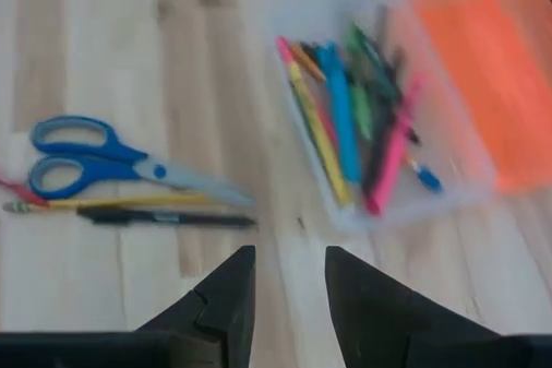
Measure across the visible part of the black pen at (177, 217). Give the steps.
True span ~ 13.7 cm
Opposite edges: (81, 216), (251, 219)
Apparent span = sqrt((251 - 81)**2 + (219 - 216)**2) = 170 px
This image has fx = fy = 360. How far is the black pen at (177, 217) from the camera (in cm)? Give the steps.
Distance from the camera = focal length * true span / apparent span = 360 * 13.7 / 170 = 29.0 cm
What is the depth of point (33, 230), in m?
0.282
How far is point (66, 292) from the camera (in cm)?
26.9
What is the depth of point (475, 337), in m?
0.056
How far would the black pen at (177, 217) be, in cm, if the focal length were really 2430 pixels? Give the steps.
Distance from the camera = focal length * true span / apparent span = 2430 * 13.7 / 170 = 195.8 cm
